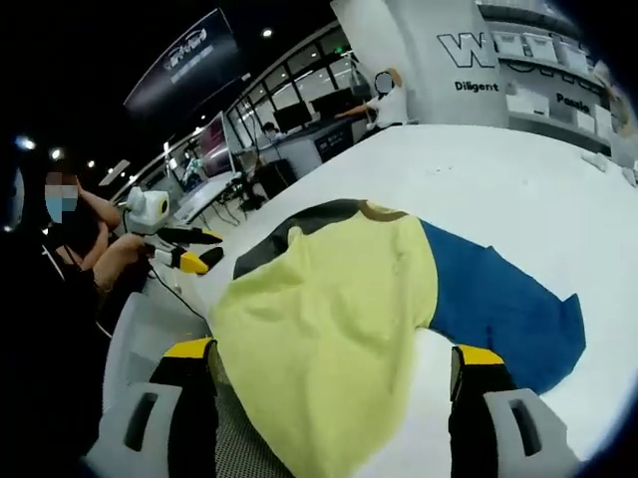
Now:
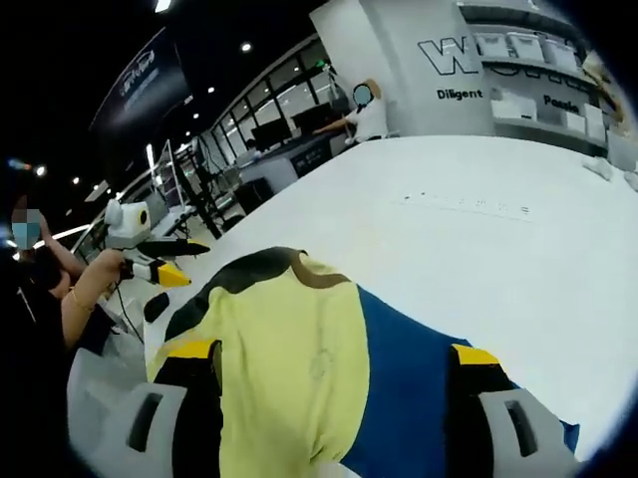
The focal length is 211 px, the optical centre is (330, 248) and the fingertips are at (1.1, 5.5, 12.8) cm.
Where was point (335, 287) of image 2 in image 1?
[400, 219]
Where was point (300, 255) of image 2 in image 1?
[367, 202]
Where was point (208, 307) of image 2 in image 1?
[288, 243]
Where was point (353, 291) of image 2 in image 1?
[415, 221]
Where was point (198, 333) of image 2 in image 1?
[281, 262]
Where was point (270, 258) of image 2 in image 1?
[337, 207]
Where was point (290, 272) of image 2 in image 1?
[360, 214]
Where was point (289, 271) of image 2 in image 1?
[359, 213]
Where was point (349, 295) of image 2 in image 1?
[412, 223]
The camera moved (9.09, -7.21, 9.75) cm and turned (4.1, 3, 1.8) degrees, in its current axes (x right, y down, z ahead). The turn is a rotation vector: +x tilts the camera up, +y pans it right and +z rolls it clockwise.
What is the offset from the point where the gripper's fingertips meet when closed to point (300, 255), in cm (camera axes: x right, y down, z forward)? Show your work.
Match in image 1: (367, 202)
Lens distortion: small
Corrected for the turn = (367, 202) rotated by (-4.1, -3, -1.8) degrees = (354, 217)
Disparity in x = 354 − 300 = 54 px
Pixels from centre = 354 − 330 = 24 px
Depth = (focal length × move right − pixels from centre × move ahead) ÷ disparity = (211 × 9.09 − 24 × 9.75) ÷ 54 = (1917.99 − 234) ÷ 54 = 1683.99 ÷ 54 = 31.2 cm
Right of the camera = (x − centre x) × depth ÷ focal length = (300 − 330) × 31.2 ÷ 211 = -4.4 cm
Down from the camera = (y − centre y) × depth ÷ focal length = (255 − 248) × 31.2 ÷ 211 = 1.0 cm
From the fingertips = (right, down, depth) − fingertips = (-4.4, 1.0, 31.2) − (1.1, 5.5, 12.8) = (-5.5, -4.5, 18.4) cm
Would closing now pinch that exact spot? no
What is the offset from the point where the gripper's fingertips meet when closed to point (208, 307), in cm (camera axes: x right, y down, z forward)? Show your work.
Match in image 1: (288, 243)
Lens distortion: too large to triangulate
Estimated depth ≈ 27.8 cm
Right of the camera ≈ -18.8 cm
Down from the camera ≈ 9.0 cm
From the fingertips = (right, down, depth) − fingertips = (-18.8, 9.0, 27.8) − (1.1, 5.5, 12.8) = (-19.9, 3.5, 15.0) cm
Would closing now pinch that exact spot? no
